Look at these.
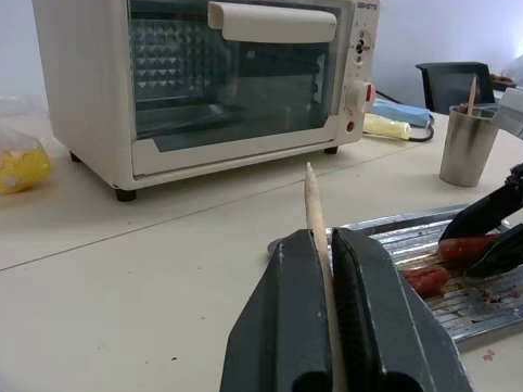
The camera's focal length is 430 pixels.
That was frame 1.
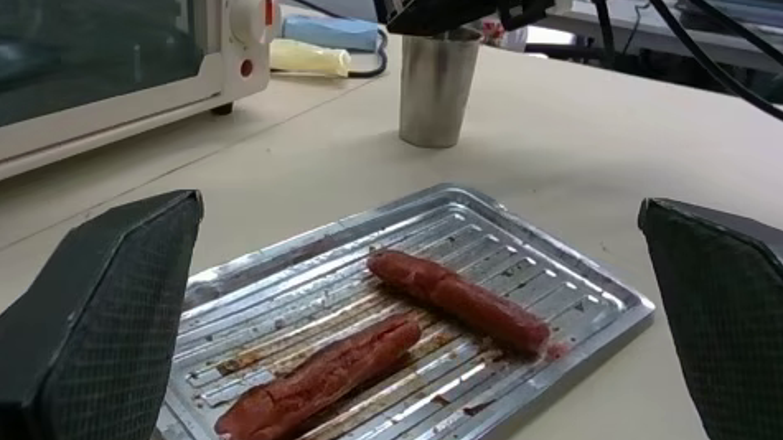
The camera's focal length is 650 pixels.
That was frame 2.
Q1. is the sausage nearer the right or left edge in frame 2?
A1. left

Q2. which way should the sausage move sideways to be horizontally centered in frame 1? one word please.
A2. left

